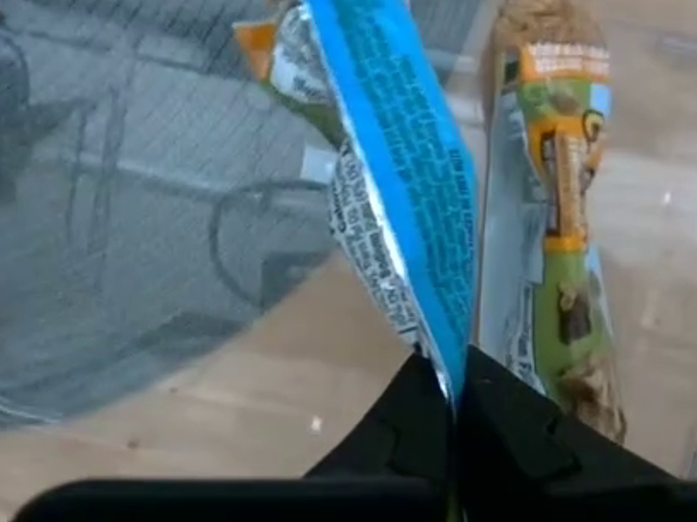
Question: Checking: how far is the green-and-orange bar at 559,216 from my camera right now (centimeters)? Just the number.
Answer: 12.1

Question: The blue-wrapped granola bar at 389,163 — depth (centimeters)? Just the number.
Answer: 9.3

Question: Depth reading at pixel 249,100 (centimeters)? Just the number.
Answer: 16.1

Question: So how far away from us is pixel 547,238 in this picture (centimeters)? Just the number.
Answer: 12.5

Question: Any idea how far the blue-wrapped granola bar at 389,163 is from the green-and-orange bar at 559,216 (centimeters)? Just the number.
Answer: 5.0

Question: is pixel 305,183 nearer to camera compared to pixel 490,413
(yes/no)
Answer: No

